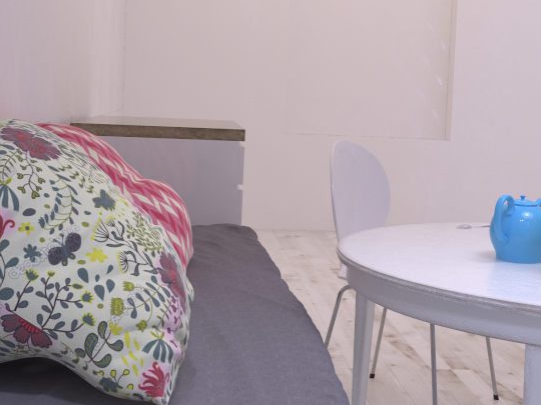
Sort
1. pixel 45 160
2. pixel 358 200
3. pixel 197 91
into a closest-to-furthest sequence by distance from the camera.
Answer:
pixel 45 160 < pixel 358 200 < pixel 197 91

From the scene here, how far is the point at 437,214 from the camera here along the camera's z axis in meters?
6.57

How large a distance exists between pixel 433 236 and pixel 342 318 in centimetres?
172

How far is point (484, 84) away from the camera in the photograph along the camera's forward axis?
21.3ft

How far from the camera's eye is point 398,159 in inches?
256

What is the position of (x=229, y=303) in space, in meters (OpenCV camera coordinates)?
(-0.10, 0.24, 2.13)

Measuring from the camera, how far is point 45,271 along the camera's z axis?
4.56 feet

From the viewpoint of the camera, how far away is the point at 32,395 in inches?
56.8

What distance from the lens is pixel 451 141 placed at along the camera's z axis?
6510mm

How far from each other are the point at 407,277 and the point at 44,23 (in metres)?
1.69

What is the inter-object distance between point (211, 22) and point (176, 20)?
0.81 ft

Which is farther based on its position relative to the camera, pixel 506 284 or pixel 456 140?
pixel 456 140

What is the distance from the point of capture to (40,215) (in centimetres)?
141

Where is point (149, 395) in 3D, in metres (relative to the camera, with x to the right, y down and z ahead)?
(-0.18, 0.29, 1.39)

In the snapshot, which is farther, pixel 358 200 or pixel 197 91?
pixel 197 91

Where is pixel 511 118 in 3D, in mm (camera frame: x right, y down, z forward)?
(1787, -624, 6528)

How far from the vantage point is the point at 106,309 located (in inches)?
54.8

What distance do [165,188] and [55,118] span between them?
1.13m

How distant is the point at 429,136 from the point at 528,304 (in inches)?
203

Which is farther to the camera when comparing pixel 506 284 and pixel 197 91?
pixel 197 91

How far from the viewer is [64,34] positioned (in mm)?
3361

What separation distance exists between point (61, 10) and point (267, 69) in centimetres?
317

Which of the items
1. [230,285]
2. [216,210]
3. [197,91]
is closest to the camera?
[230,285]
